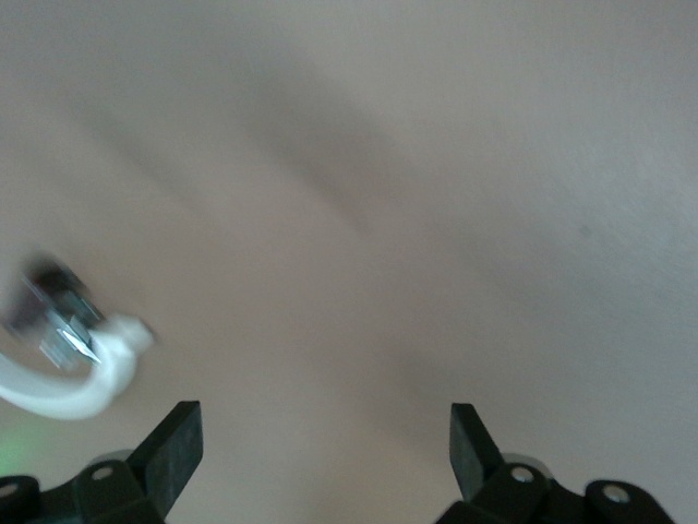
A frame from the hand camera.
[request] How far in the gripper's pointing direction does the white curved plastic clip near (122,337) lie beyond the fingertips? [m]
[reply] 0.146
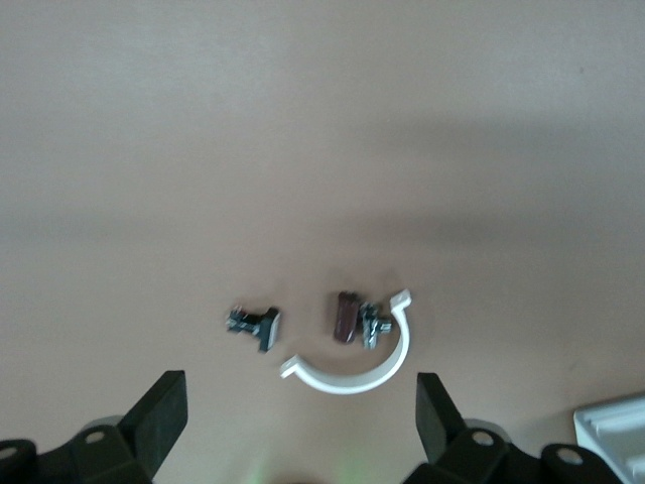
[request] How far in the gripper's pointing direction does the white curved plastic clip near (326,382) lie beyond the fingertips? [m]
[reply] 0.359
